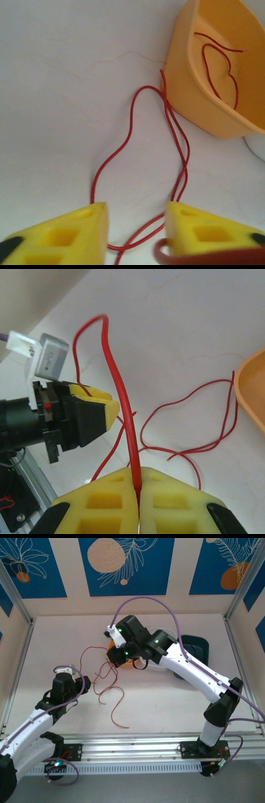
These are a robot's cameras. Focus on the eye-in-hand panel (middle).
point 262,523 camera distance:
29.9 cm.
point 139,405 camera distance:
40.1 cm.
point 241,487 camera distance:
31.9 cm.
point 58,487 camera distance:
40.7 cm.
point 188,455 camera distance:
35.2 cm.
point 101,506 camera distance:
7.3 cm.
